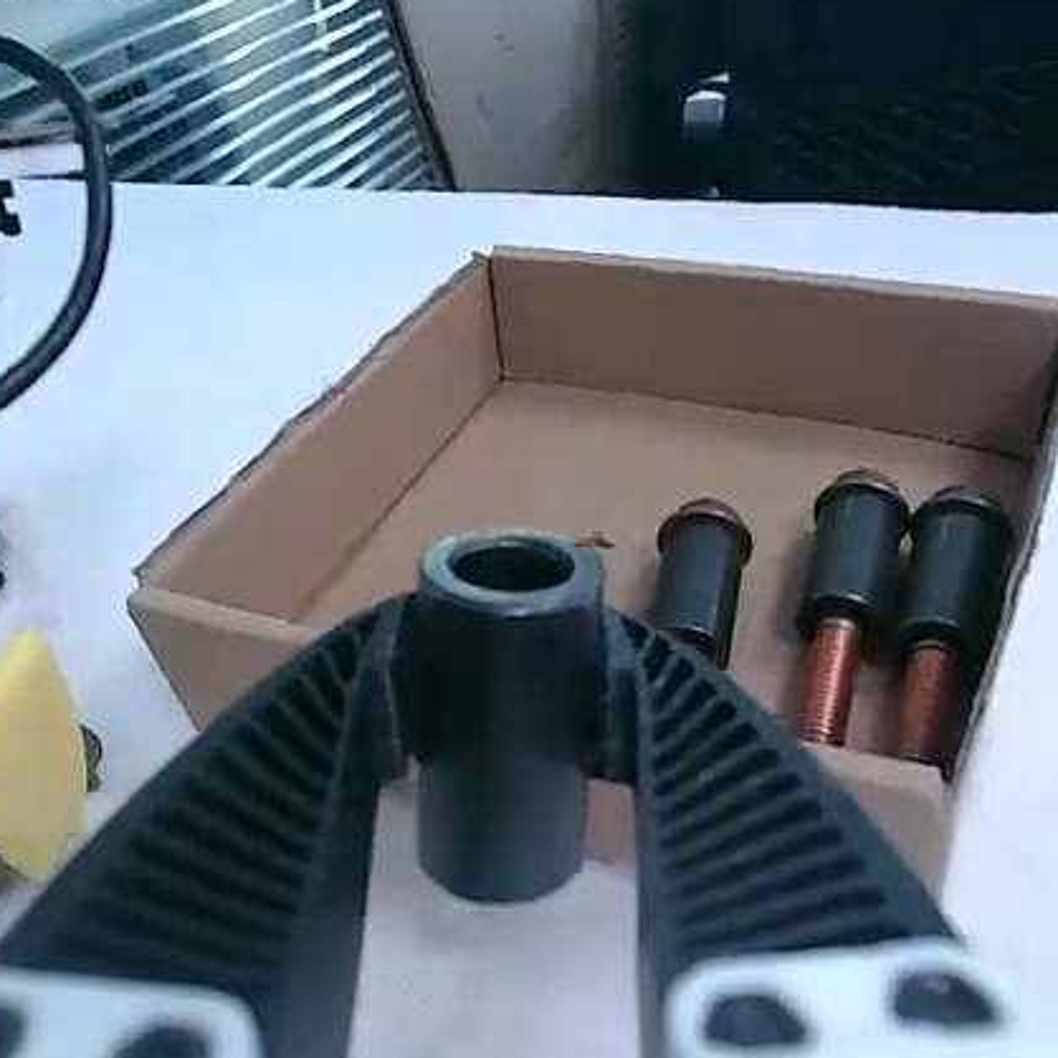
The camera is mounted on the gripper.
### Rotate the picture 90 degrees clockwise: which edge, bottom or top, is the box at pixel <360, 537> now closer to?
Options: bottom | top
top

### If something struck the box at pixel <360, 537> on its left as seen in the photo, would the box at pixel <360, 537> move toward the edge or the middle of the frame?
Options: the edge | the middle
the middle

